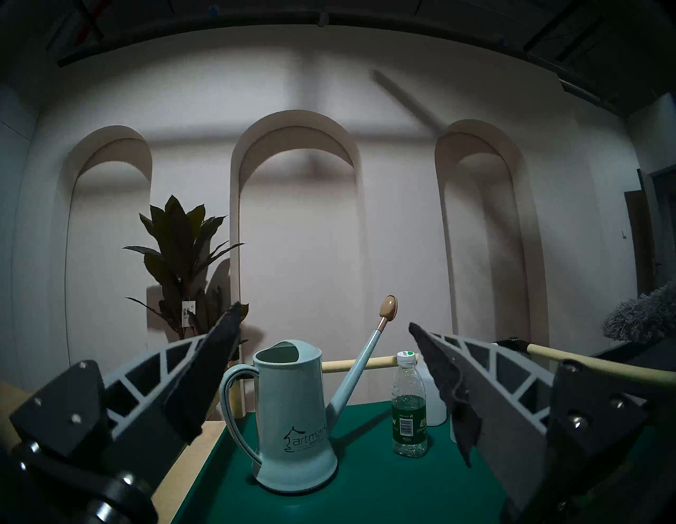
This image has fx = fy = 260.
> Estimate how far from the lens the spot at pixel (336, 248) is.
167.4 centimeters
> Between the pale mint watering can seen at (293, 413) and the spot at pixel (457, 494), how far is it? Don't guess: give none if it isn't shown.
26.8 centimeters
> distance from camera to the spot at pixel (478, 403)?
6.9 centimeters
